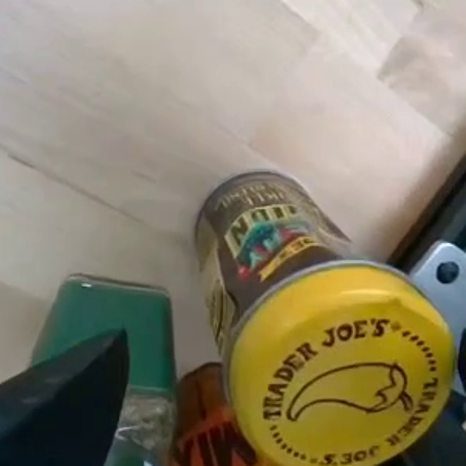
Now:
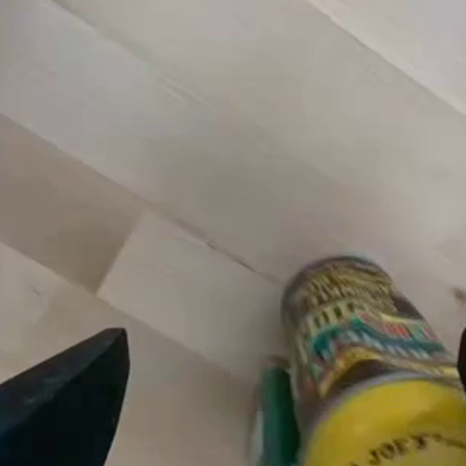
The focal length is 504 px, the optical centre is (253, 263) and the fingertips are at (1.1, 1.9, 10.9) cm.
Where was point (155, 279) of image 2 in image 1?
out of view
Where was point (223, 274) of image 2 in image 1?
[6, 178]
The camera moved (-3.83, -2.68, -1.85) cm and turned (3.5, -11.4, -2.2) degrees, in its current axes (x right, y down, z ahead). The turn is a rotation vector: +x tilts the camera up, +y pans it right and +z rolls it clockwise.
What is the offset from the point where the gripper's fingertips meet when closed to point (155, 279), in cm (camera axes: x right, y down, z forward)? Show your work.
In image 1: out of view, so can't triangulate
Depth by eye ≈ 21.4 cm
Right of the camera = (x − centre x) × depth ÷ focal length = (155 − 253) × 21.4 ÷ 504 = -4.2 cm
Down from the camera = (y − centre y) × depth ÷ focal length = (279 − 263) × 21.4 ÷ 504 = 0.7 cm
Offset = (right, down, depth) − fingertips = (-4.2, 0.7, 21.4) − (1.1, 1.9, 10.9) = (-5.3, -1.2, 10.5) cm
If I closed now, would that point be between the fingertips? no
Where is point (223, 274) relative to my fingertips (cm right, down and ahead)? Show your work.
In image 1: (6, 178)
Lens distortion: small
With the camera's turn undone = (6, 178) rotated by (-3.5, 11.4, 2.2) degrees = (125, 208)
Shift in x = 125 − 223 = -98 px
Pixels from centre = 125 − 253 = -128 px
Depth = (focal length × move right − pixels from centre × move ahead) ÷ shift = (504 × (-3.83) − (-128) × (-1.85)) ÷ (-98) = (-1930.32 − 236.8) ÷ (-98) = -2167.12 ÷ (-98) = 22.1 cm
Right of the camera = (x − centre x) × depth ÷ focal length = (223 − 253) × 22.1 ÷ 504 = -1.3 cm
Down from the camera = (y − centre y) × depth ÷ focal length = (274 − 263) × 22.1 ÷ 504 = 0.5 cm
Offset = (right, down, depth) − fingertips = (-1.3, 0.5, 22.1) − (1.1, 1.9, 10.9) = (-2.4, -1.4, 11.2) cm
If I closed now, would that point be between the fingertips? no
